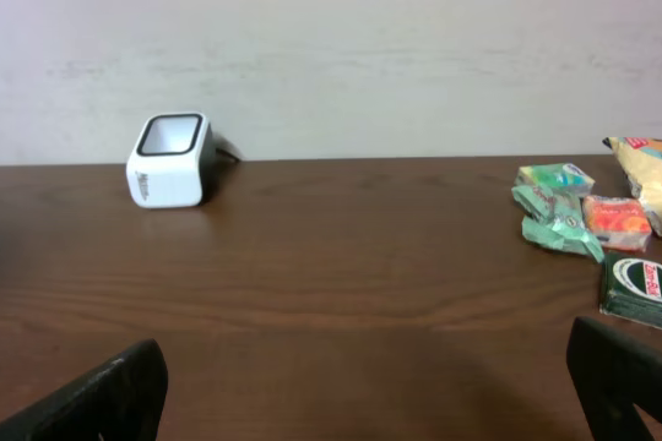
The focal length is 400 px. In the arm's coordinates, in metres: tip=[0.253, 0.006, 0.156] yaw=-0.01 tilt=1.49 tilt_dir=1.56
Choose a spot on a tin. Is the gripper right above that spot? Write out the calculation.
Tin: at (651, 292)
Going straight down, the gripper lands: below the picture
Error right in the picture ≈ 0.231 m
Error up in the picture ≈ 0.176 m
Picture right, in the arm's axes = (cos(yaw), sin(yaw)) = (cos(-0.01), sin(-0.01)) = (1.000, -0.010)
Picture up, in the arm's axes = (-sin(yaw), cos(yaw)) = (0.010, 1.000)
Move = error right · picture right + error up · picture up = 0.231 · (1.000, -0.010) + 0.176 · (0.010, 1.000) = (0.233, 0.174) m
Target = tip + move = (0.253, 0.006) + (0.233, 0.174) = (0.486, 0.180) m
Distance to move = √(0.233² + 0.174²) = 0.291 m
Lined up (within 0.02 m)? 0.291 ≥ 0.02, so no
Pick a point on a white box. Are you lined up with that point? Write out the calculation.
White box: at (171, 161)
Going straight down, the gripper lands: below the picture
Error right in the picture ≈ -0.220 m
Error up in the picture ≈ 0.380 m
Picture right, in the arm's axes = (cos(yaw), sin(yaw)) = (cos(-0.01), sin(-0.01)) = (1.000, -0.010)
Picture up, in the arm's axes = (-sin(yaw), cos(yaw)) = (0.010, 1.000)
Move = error right · picture right + error up · picture up = -0.220 · (1.000, -0.010) + 0.380 · (0.010, 1.000) = (-0.216, 0.382) m
Target = tip + move = (0.253, 0.006) + (-0.216, 0.382) = (0.037, 0.388) m
Distance to move = √((-0.216)² + 0.382²) = 0.439 m
Lined up (within 0.02 m)? 0.439 ≥ 0.02, so no
